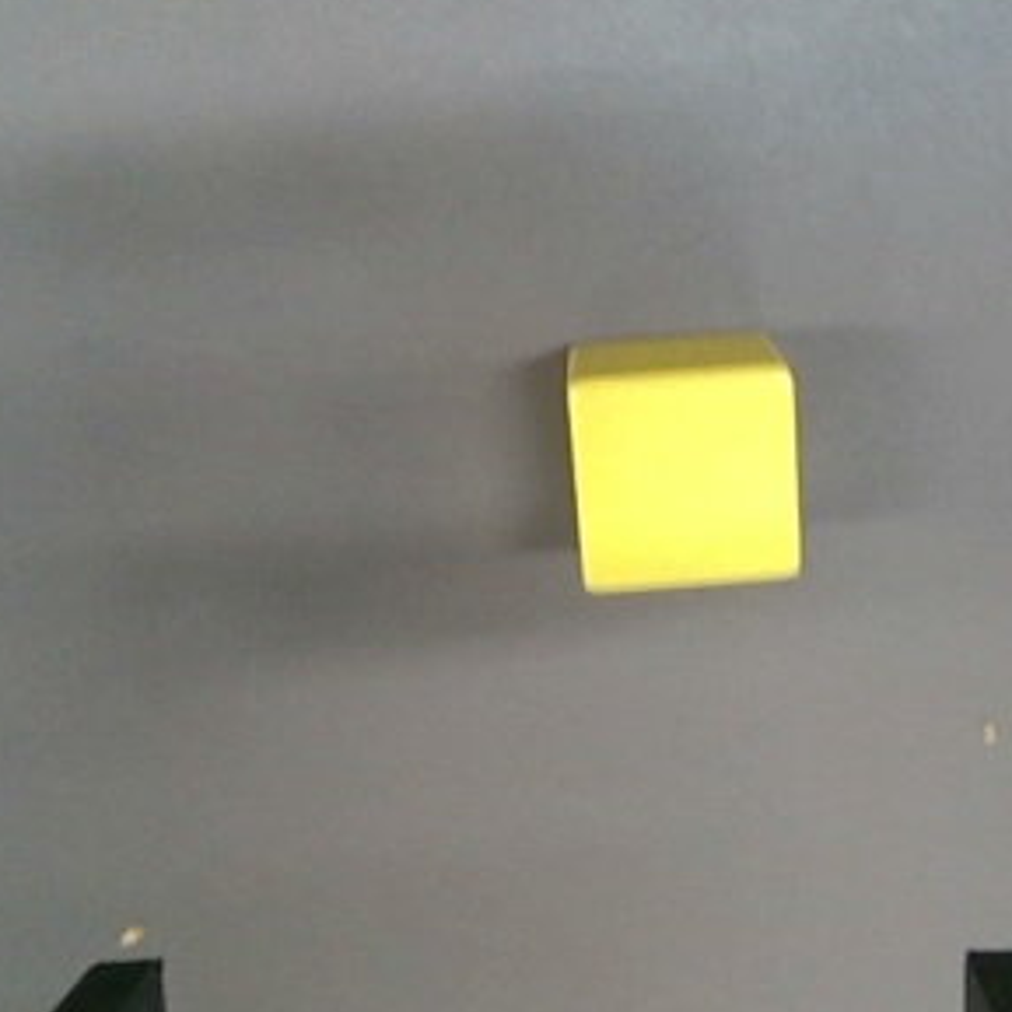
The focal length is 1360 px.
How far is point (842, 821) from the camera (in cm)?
37.9
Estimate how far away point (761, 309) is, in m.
0.338
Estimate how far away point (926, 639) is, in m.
0.365
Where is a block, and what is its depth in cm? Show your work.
Location: (684, 463)
Opposite edges: (677, 338), (693, 586)
Size in pixels = √((693 - 677)² + (586 - 338)²) = 249 px
Actual size ≈ 5.9 cm
Depth = focal length · actual size / size in pixels = 1360 · 5.9 / 249 = 32.2 cm
